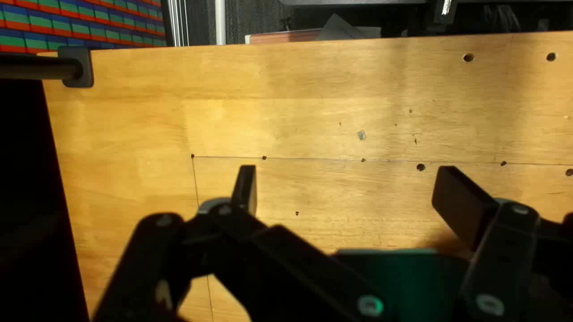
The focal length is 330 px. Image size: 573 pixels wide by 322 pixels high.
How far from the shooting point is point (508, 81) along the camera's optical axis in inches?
14.19

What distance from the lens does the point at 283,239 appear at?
0.300 feet

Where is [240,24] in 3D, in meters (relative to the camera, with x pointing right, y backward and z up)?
(-0.146, -1.007, 0.424)

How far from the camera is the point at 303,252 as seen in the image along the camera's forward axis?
0.283ft

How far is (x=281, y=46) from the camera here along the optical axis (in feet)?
1.328

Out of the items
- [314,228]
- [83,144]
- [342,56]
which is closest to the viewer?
[342,56]

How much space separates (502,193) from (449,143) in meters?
0.085

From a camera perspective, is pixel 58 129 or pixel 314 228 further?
pixel 58 129

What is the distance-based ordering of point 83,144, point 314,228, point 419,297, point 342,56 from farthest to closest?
point 83,144 > point 314,228 > point 342,56 > point 419,297

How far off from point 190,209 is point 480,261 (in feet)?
1.450

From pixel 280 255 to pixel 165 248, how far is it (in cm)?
3.4

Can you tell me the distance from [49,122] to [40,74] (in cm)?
11.8

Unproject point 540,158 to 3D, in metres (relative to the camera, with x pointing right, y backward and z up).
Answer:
(0.283, -0.368, 0.004)

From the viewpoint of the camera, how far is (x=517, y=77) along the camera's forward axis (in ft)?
1.174

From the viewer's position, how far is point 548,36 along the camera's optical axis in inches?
13.56

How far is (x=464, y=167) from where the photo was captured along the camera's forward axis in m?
0.388

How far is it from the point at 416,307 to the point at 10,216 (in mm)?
554

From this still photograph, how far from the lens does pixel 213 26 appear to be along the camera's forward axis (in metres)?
1.027

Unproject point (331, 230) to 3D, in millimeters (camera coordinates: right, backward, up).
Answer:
(58, -439, -91)

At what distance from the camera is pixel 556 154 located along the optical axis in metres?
0.364

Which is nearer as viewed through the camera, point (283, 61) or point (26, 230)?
point (283, 61)

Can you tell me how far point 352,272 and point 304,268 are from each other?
12mm

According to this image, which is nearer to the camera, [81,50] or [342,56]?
[342,56]
